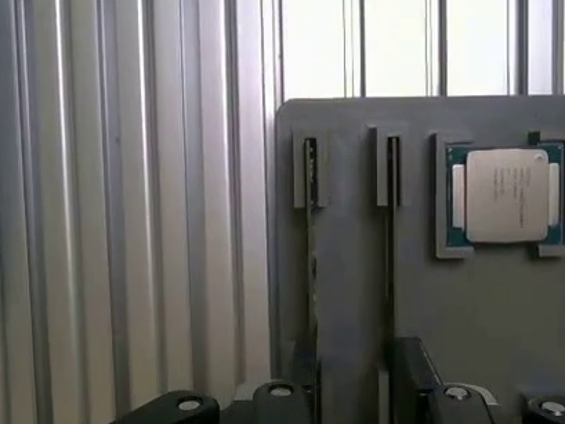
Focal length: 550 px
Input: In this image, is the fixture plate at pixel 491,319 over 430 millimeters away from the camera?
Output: No.
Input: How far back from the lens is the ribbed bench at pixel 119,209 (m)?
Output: Roughly 0.273 meters.
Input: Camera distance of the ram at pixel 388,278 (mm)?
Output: Roughly 255 millimeters.
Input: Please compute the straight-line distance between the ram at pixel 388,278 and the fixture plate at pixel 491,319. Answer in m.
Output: Roughly 0.055 meters.
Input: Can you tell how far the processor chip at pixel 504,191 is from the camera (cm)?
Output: Roughly 24.0 centimeters.
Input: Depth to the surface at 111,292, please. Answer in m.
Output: Roughly 0.275 meters.
